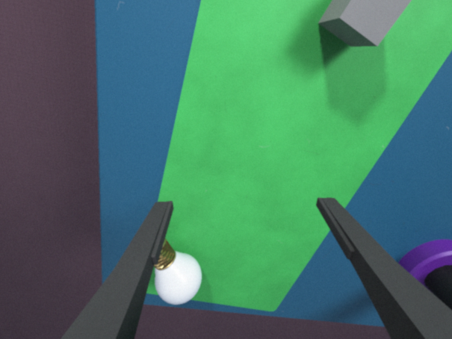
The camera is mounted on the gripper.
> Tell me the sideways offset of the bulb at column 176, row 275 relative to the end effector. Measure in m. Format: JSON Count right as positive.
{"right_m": -0.061}
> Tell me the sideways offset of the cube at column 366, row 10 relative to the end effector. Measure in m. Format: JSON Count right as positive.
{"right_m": 0.082}
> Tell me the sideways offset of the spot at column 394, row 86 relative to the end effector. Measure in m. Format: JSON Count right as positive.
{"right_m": 0.143}
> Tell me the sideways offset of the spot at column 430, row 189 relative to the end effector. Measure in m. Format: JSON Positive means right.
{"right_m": 0.225}
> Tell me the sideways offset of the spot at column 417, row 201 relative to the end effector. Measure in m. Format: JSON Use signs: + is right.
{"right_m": 0.216}
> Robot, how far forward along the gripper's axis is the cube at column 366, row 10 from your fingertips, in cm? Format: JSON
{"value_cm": 8.7}
